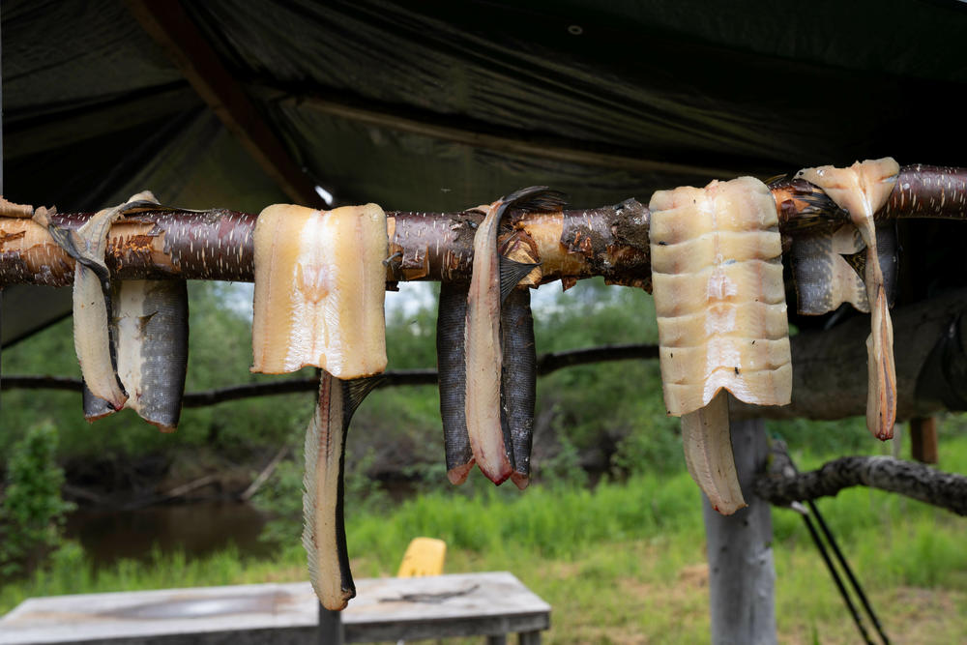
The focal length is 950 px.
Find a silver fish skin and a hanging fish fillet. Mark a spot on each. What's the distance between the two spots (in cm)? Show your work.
Silver fish skin: pixel (487, 334), depth ≈ 96.3 cm
Hanging fish fillet: pixel (719, 316), depth ≈ 95.4 cm
Offset in the image plane ≈ 23.4 cm
Depth offset = 96.3 - 95.4 = 0.9 cm
Distance = √(offset in the image plane² + depth offset²) = √(23.4² + 0.9²) = 23.4 cm
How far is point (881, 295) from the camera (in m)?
1.004
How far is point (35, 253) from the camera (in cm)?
101.9
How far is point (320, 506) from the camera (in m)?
1.045
